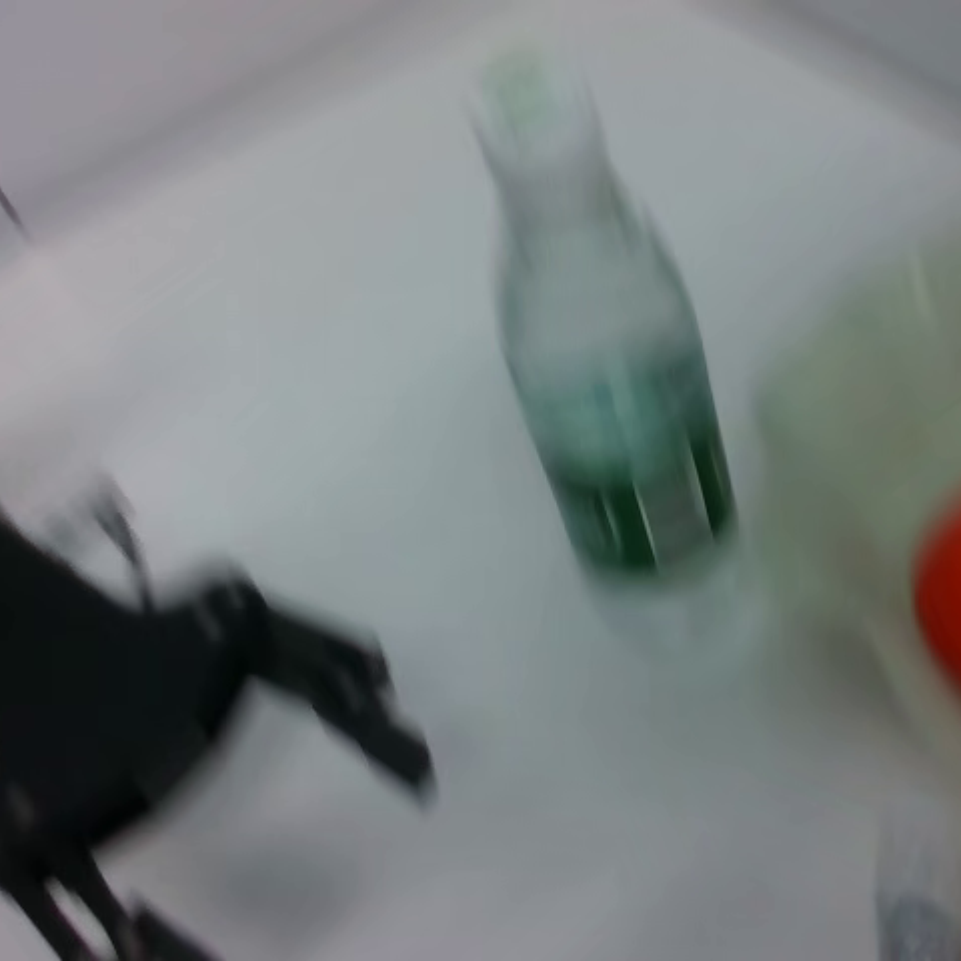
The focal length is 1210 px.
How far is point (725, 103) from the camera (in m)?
0.683
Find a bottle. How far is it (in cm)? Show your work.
Position in the image: (619, 411)
Opposite edges: (512, 371), (697, 330)
Apparent size = sqrt((697 - 512)^2 + (371 - 330)^2) = 189 px
Real size ≈ 5.7 cm
Distance = focal length * real size / apparent size = 1210 * 5.7 / 189 = 36.5 cm
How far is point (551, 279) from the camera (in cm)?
33.8
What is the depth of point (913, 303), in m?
0.449
